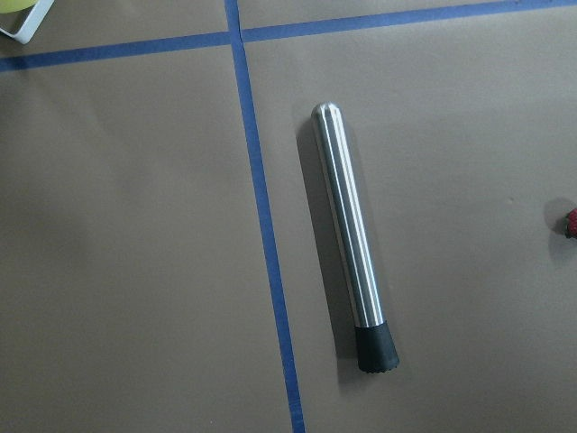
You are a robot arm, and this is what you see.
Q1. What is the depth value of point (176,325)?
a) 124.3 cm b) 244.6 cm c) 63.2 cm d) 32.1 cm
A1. d

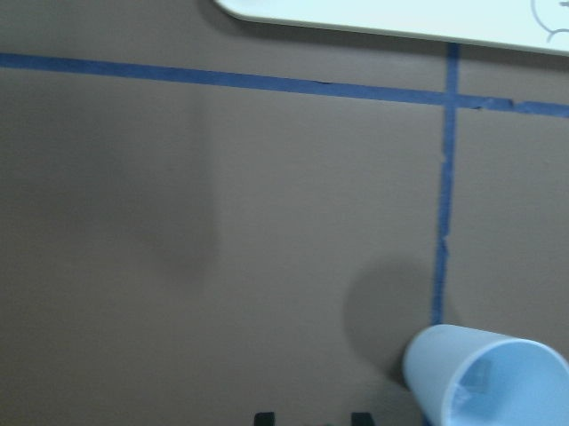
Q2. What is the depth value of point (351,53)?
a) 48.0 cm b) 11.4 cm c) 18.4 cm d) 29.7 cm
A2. d

